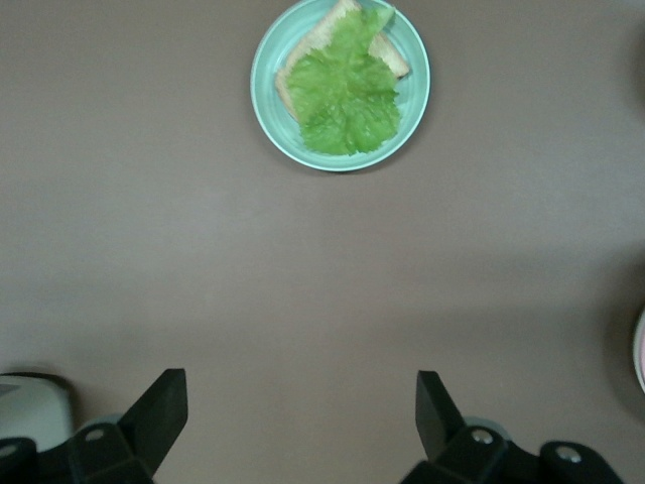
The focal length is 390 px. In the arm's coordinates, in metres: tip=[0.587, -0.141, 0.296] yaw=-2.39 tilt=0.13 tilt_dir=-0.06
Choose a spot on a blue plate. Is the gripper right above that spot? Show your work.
Blue plate: pixel (303, 15)
Going straight down, the gripper lands at: (340, 300)
Gap right in the picture ≈ -0.034 m
Gap up in the picture ≈ 0.323 m
Picture right, in the arm's axes = (cos(yaw), sin(yaw)) = (cos(-2.39), sin(-2.39)) = (-0.731, -0.683)
Picture up, in the arm's axes = (-sin(yaw), cos(yaw)) = (0.683, -0.731)
Move = gap right * picture right + gap up * picture up = -0.034 * (-0.731, -0.683) + 0.323 * (0.683, -0.731) = (0.245, -0.213) m
Target = tip + move = (0.587, -0.141) + (0.245, -0.213) = (0.832, -0.354) m
Distance to move = sqrt(0.245^2 + (-0.213)^2) = 0.325 m
Lined up (within 0.02 m)? 0.325 >= 0.02, so no
